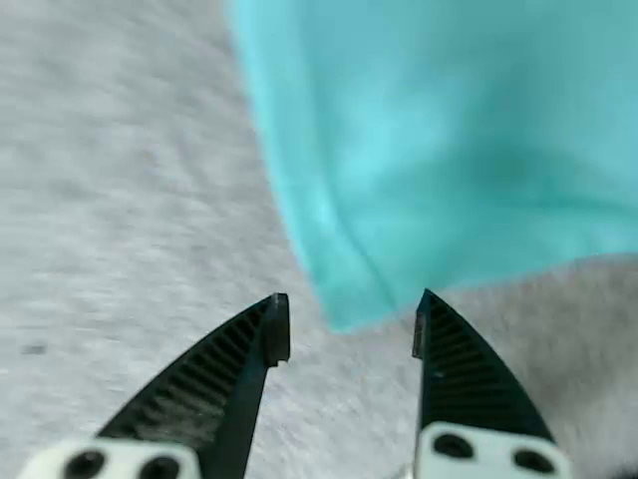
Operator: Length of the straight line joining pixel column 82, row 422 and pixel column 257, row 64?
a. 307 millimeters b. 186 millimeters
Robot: b
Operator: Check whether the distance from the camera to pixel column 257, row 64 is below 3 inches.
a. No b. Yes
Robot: a
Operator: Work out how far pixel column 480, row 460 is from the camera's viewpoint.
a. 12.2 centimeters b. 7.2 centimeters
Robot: b
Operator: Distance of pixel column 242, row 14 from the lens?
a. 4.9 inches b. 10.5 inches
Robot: a
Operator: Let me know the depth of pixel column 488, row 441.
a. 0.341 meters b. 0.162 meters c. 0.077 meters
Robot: c
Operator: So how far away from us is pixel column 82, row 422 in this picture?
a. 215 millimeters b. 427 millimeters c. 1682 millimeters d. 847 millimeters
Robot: a
